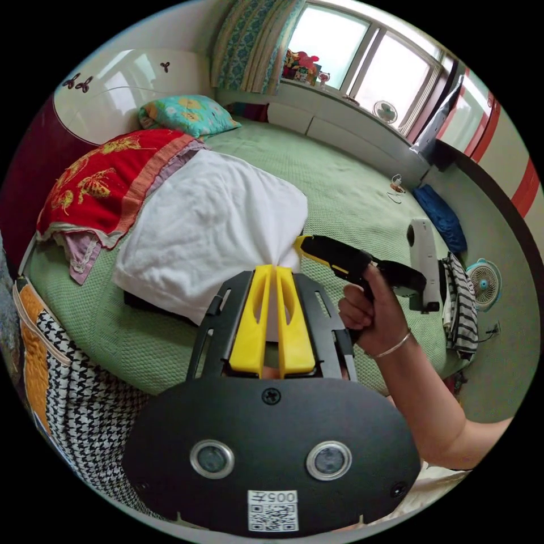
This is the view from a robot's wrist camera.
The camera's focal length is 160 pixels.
**Tell me the distance between the camera and point <385, 166>. In cm, please. Number only.**
136.6

**depth check: point <217, 263> beyond point <364, 237>? Write 1 for yes and 0 for no.**
0

**What's the distance from my viewpoint to point <143, 285>? In cm, please. Number only.**
20.9

**Say whether point <349, 153> is located less than 60 cm from the camera that shot this. Write 1 for yes and 0 for no.**
0

